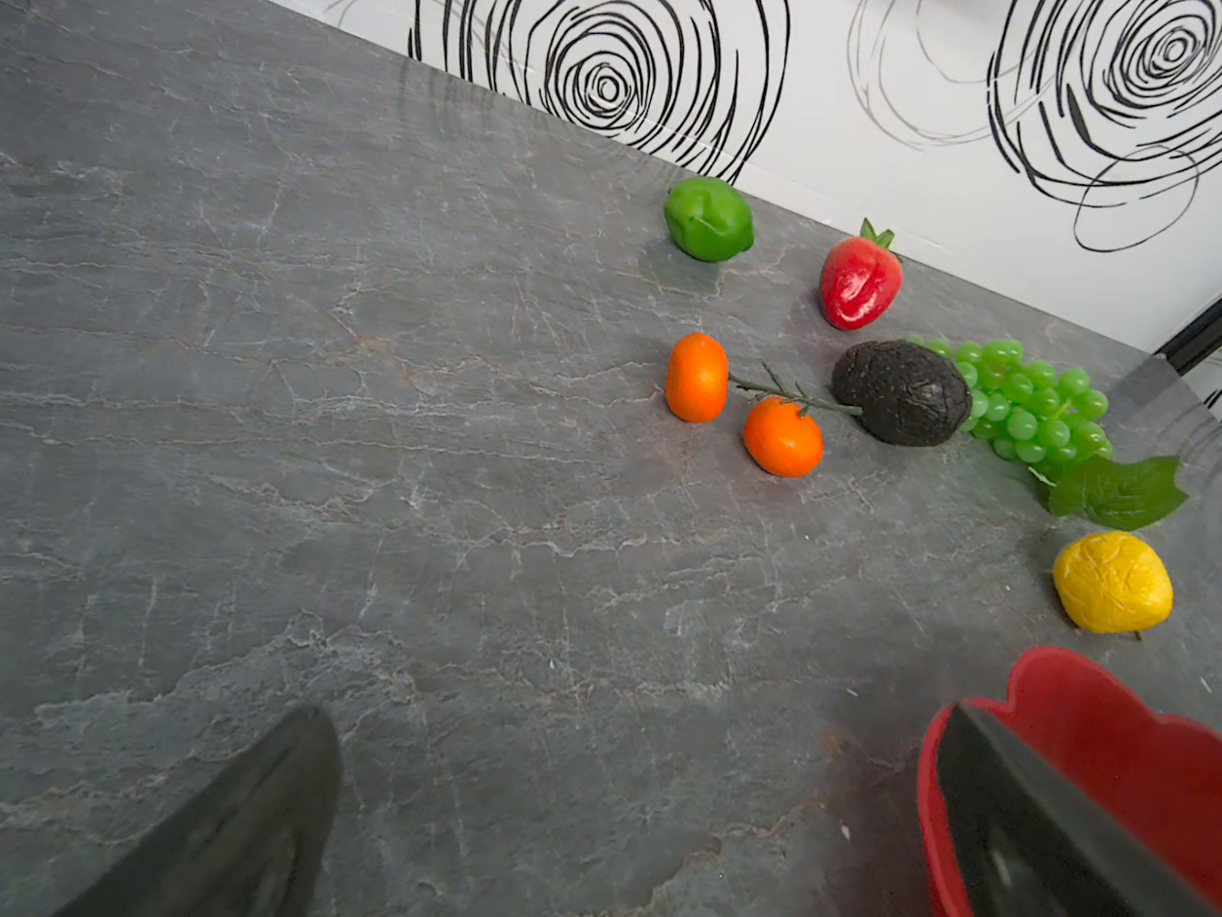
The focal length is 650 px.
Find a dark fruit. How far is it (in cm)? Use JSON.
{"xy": [911, 391], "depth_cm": 39.0}
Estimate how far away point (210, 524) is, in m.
0.222
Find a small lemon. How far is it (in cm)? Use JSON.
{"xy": [1111, 574], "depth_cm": 35.9}
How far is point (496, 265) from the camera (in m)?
0.376
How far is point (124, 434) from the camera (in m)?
0.230
